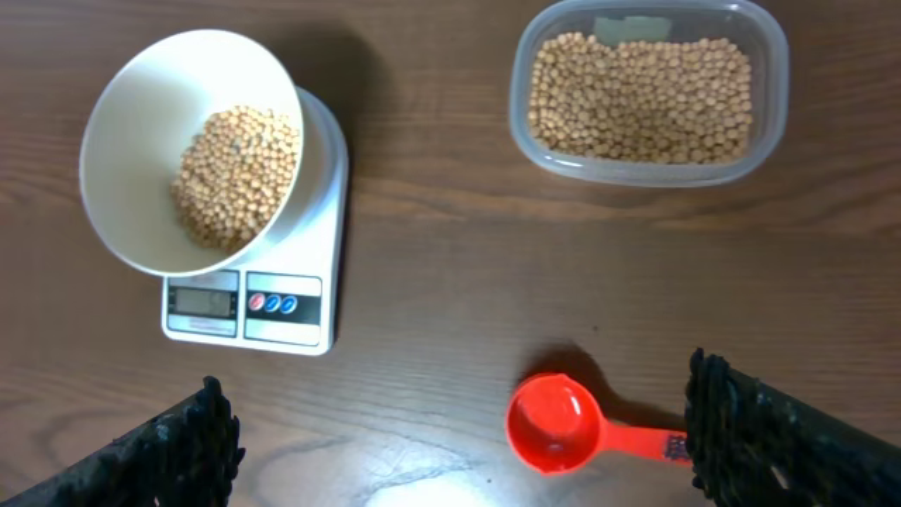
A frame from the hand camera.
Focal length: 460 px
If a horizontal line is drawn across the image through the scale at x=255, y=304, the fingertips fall below it.
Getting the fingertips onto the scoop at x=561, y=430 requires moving 0.081 m right, 0.180 m down and 0.171 m forward.
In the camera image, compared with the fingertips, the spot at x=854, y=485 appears lower.
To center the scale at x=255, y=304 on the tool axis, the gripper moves 0.156 m left and 0.121 m down.
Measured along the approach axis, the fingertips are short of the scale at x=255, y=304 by 0.244 m.
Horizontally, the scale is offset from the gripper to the left.
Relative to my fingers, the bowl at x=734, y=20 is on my right.
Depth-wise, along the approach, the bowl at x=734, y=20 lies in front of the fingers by 0.245 m.
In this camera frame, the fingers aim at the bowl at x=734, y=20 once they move up.
